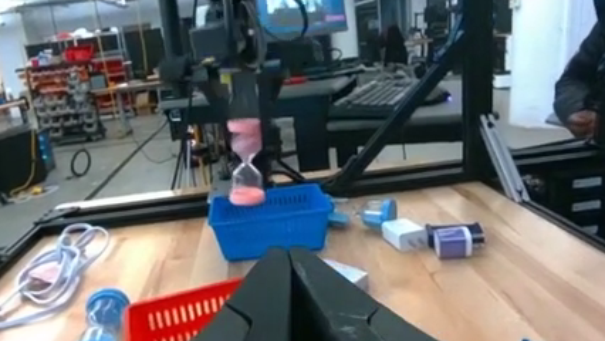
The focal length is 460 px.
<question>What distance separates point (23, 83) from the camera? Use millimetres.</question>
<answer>4462 millimetres</answer>
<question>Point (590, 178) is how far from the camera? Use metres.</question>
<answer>0.801 metres</answer>
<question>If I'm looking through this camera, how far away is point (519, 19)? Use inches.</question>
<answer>150.0 inches</answer>
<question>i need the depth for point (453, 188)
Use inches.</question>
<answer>29.9 inches</answer>
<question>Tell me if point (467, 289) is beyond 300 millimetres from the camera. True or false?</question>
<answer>true</answer>
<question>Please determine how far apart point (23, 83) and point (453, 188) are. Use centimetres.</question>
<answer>493.1 centimetres</answer>
